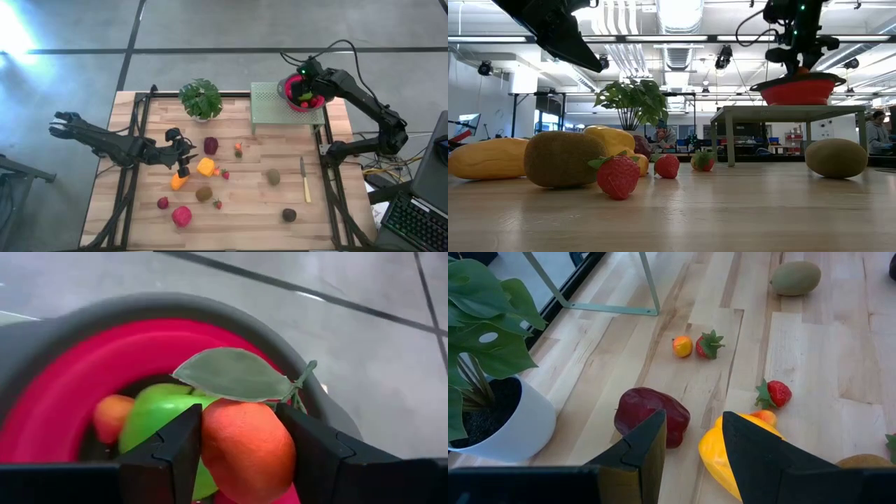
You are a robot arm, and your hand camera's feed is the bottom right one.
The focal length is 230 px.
Input: Would the hand remain short of the maroon fruit near 640,405 following a 5 cm forward move along its axis?
Output: yes
Input: Can you see if the maroon fruit near 640,405 is left of the fingertips?
Output: yes
